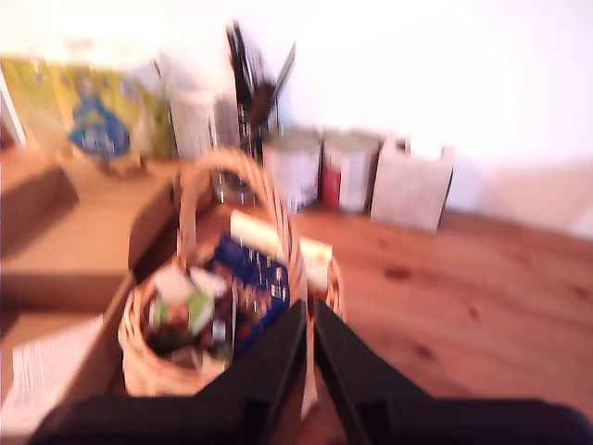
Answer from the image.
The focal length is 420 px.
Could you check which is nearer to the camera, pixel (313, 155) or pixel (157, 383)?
pixel (157, 383)

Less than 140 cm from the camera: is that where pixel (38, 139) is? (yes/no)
yes

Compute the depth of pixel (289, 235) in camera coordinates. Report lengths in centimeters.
about 25.6 cm

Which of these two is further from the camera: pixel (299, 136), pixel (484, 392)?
pixel (299, 136)

